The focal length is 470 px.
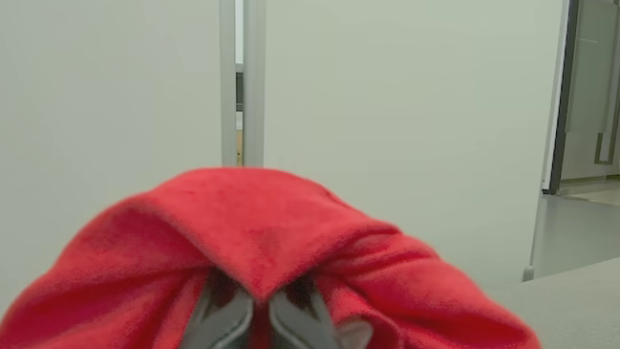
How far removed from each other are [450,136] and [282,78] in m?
0.48

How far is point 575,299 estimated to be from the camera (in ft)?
2.70

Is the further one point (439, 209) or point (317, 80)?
point (439, 209)

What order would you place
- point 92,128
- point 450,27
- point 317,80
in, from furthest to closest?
point 450,27, point 317,80, point 92,128

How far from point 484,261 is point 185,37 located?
98.7 centimetres

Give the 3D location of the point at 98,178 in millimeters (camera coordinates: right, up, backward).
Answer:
(-346, -3, -745)

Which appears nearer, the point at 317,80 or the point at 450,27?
the point at 317,80

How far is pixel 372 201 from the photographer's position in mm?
1078

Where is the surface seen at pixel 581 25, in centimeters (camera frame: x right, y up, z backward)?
(215.0, 116.6, -423.7)

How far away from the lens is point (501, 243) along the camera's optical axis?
1379 millimetres

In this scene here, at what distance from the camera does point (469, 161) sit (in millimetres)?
1254

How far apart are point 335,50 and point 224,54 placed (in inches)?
9.28

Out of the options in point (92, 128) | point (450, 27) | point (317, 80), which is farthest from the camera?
point (450, 27)

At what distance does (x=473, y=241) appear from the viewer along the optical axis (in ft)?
4.29

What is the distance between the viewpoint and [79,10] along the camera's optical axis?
713 millimetres

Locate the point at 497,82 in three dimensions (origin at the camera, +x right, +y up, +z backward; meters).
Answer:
(0.455, 0.218, -1.270)

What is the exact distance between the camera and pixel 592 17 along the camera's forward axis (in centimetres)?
431.1

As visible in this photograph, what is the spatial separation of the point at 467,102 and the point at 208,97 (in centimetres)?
66.3

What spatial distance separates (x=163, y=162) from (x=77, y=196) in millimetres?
158

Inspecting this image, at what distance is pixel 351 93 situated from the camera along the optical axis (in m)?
1.02

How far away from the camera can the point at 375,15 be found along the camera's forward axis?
1031 millimetres

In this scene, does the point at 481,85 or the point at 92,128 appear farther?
the point at 481,85

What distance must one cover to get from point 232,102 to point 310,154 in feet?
0.64
